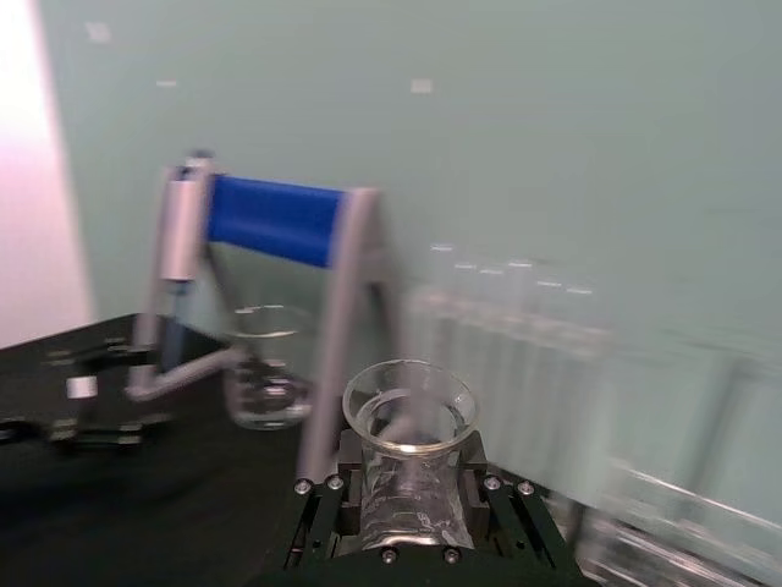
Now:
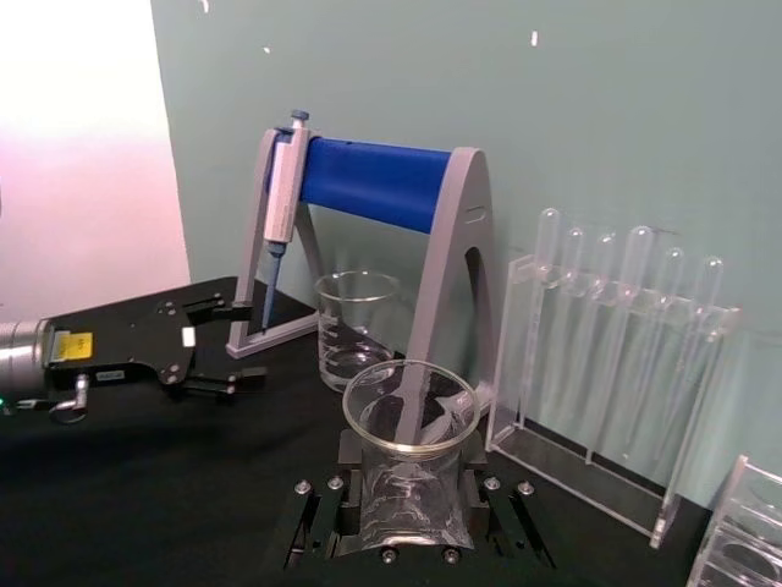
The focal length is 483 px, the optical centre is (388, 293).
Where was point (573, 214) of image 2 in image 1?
[464, 249]
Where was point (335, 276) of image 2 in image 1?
[248, 312]
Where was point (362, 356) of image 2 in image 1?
[273, 392]
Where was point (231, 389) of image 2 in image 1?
[135, 438]
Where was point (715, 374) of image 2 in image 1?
[593, 388]
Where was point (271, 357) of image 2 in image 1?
[178, 399]
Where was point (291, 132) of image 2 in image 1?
[194, 170]
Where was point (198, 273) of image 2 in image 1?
[94, 313]
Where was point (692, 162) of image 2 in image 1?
[562, 203]
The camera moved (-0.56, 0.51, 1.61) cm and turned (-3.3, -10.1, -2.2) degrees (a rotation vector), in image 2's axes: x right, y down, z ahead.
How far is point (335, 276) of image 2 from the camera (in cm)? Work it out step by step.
In image 1: (248, 312)
Lens distortion: small
With the camera's turn undone = (248, 312) rotated by (3.3, 10.1, 2.2) degrees = (337, 280)
Parallax in y = 280 - 276 = 4 px, too small to triangulate
Estimated depth ≈ 55.6 cm
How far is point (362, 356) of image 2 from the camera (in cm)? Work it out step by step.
In image 1: (273, 392)
Lens distortion: small
With the camera's turn undone = (273, 392) rotated by (3.3, 10.1, 2.2) degrees = (358, 358)
Parallax in x = 358 - 362 = -4 px, too small to triangulate
Estimated depth ≈ 52.1 cm
